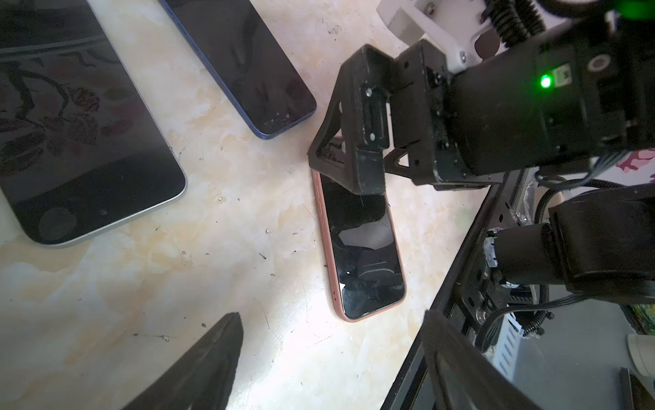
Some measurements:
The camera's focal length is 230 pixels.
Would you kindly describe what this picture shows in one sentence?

A black robotic gripper reaches over a pink-edged phone on a cream marbled surface, with a blue-edged phone and a larger dark-screened device nearby.

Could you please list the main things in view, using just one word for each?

Phones, tablet, gripper, cables, table

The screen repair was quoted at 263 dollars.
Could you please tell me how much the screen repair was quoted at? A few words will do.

263 dollars

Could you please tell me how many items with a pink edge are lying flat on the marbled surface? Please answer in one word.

One

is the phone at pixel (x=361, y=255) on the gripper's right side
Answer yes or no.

yes

